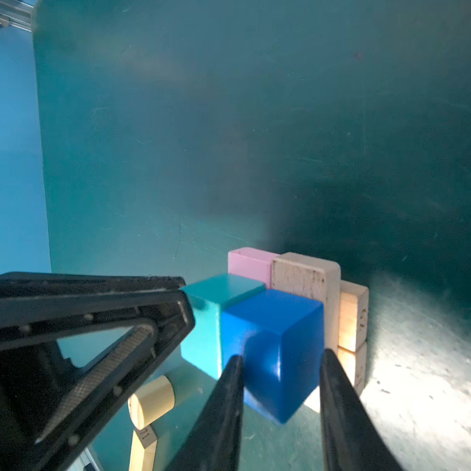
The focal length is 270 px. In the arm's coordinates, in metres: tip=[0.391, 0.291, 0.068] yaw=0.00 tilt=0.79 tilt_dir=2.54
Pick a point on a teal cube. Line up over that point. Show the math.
Teal cube: pixel (215, 293)
Going straight down, the gripper lands at: (271, 367)
Offset right in the image ≈ -0.032 m
Offset up in the image ≈ 0.018 m
Image right, in the arm's axes = (cos(yaw), sin(yaw)) = (cos(0.00), sin(0.00)) = (1.000, 0.000)
Image up, in the arm's axes = (-sin(yaw), cos(yaw)) = (0.000, 1.000)
Move = offset right × image right + offset up × image up = -0.032 × (1.000, 0.000) + 0.018 × (0.000, 1.000) = (-0.032, 0.018) m
New position = tip + move = (0.391, 0.291) + (-0.032, 0.018) = (0.359, 0.309) m
Distance to move = √((-0.032)² + 0.018²) = 0.037 m
Lined up before the move (within 0.02 m)? 0.037 ≥ 0.02, so no
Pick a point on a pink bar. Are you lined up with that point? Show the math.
Pink bar: pixel (249, 262)
Going straight down, the gripper lands at: (271, 367)
Offset right in the image ≈ -0.033 m
Offset up in the image ≈ 0.027 m
Image right, in the arm's axes = (cos(yaw), sin(yaw)) = (cos(0.00), sin(0.00)) = (1.000, 0.000)
Image up, in the arm's axes = (-sin(yaw), cos(yaw)) = (0.000, 1.000)
Move = offset right × image right + offset up × image up = -0.033 × (1.000, 0.000) + 0.027 × (0.000, 1.000) = (-0.033, 0.027) m
New position = tip + move = (0.391, 0.291) + (-0.033, 0.027) = (0.358, 0.318) m
Distance to move = √((-0.033)² + 0.027²) = 0.043 m
Lined up (within 0.02 m)? 0.043 ≥ 0.02, so no
